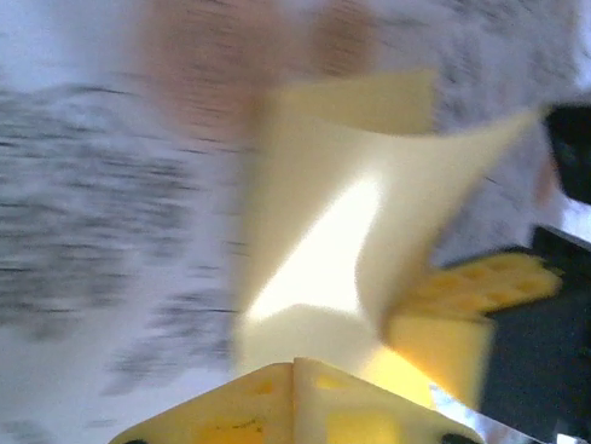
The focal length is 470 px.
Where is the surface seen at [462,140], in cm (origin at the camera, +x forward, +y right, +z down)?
(19.6, 6.9, -3.4)

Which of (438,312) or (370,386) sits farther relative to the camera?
(438,312)

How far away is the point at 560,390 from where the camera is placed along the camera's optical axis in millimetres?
164

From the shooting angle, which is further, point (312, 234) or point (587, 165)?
point (587, 165)

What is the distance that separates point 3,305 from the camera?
8.0cm

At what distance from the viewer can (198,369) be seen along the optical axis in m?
0.119

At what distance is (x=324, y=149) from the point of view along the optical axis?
0.437 feet

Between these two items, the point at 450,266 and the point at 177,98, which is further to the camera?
the point at 450,266

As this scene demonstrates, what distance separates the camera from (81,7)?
7.8cm

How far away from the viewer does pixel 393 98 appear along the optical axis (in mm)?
152

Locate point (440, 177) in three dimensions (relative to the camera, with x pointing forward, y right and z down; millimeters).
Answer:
(189, 58, -18)

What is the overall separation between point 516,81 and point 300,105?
0.150 meters

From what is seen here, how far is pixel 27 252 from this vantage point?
8.1cm

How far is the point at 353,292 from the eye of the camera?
0.162 m

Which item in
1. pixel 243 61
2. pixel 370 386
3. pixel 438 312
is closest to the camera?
pixel 370 386

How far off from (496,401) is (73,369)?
136mm

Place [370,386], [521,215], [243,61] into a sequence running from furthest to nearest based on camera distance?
[521,215], [243,61], [370,386]

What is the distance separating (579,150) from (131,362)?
171 millimetres

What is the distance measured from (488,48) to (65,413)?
196 mm

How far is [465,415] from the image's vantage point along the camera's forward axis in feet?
0.958

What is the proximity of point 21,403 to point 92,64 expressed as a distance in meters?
0.064

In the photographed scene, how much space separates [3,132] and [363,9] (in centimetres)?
9.8

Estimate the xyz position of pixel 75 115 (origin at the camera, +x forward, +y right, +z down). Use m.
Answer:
(0.082, -0.039, -0.019)
